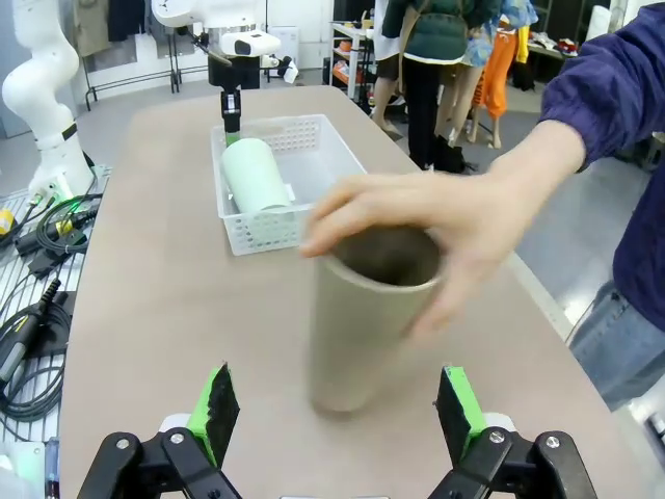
Between point 322,14 and the basket at 317,140, the one more in the foreground is the basket at 317,140.
The nearer to the camera, of the tan cup at 358,333 and point 565,325, is the tan cup at 358,333.
Point 289,177 is at a depth of 645 mm.
Along the camera's viewing axis, point 207,346 is 390 mm out.
Point 77,300 sits 417 mm from the camera.
